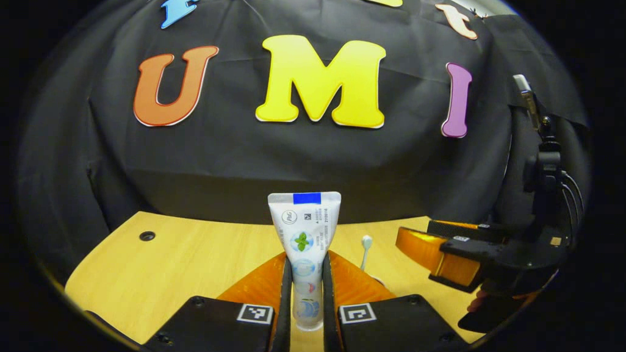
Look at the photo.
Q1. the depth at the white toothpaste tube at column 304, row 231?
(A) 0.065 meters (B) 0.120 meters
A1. B

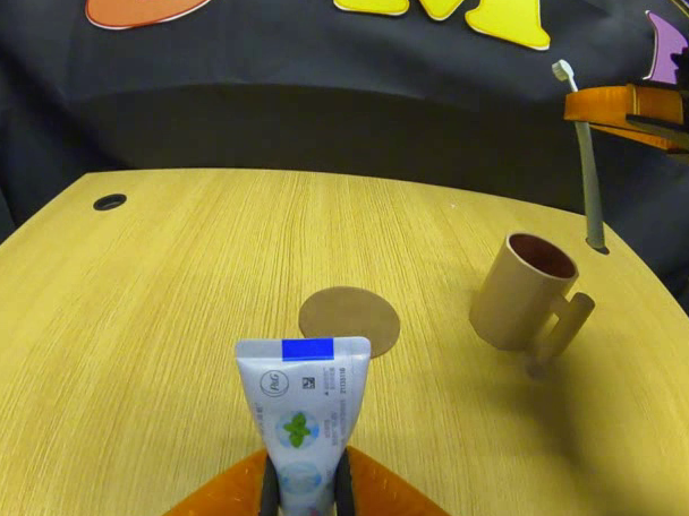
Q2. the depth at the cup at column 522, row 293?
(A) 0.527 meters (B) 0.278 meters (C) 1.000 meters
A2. B

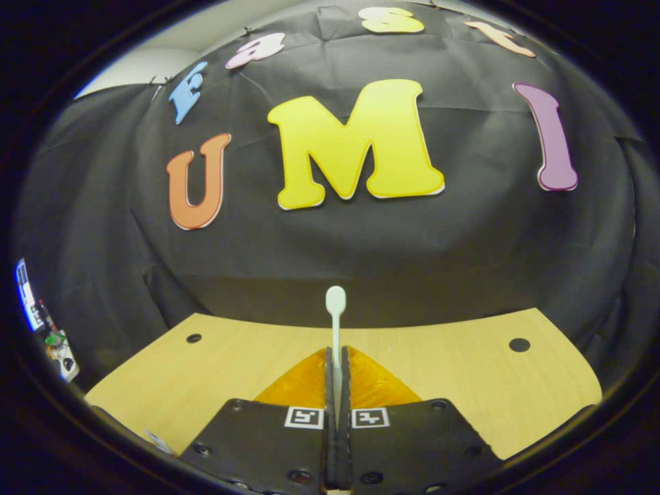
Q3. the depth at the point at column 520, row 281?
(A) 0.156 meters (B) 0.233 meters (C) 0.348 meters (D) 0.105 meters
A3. C

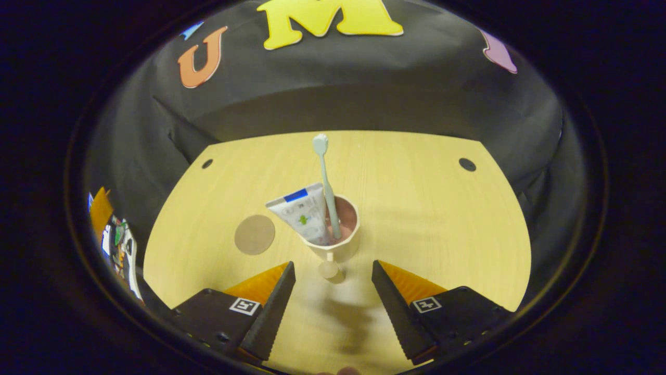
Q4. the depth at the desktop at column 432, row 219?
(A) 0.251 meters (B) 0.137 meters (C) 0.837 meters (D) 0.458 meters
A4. A

